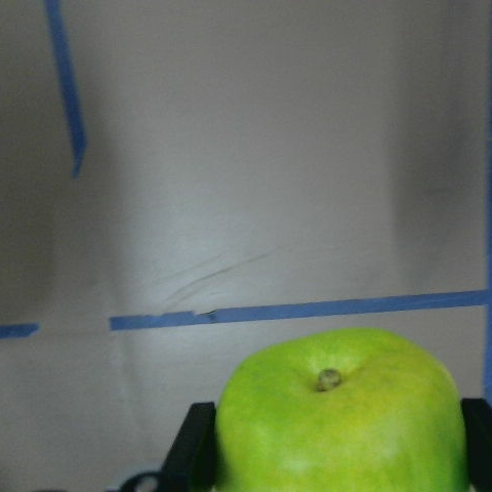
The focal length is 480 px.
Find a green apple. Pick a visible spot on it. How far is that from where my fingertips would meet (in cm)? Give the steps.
Where the fingertips would meet: pixel (336, 417), depth ≈ 16.0 cm
Green apple: pixel (347, 409), depth ≈ 13.6 cm
Forward = object depth - fingertip depth = 13.6 - 16.0 = -2.4 cm
Right of the fingertips ≈ 0.2 cm
Down from the fingertips ≈ -1.1 cm
Total distance = √(forward² + right² + down²) = √((-2.4)² + 0.2² + (-1.1)²) = 2.6 cm
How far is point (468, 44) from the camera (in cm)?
26.2
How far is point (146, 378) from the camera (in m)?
0.341
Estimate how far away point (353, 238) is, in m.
0.299
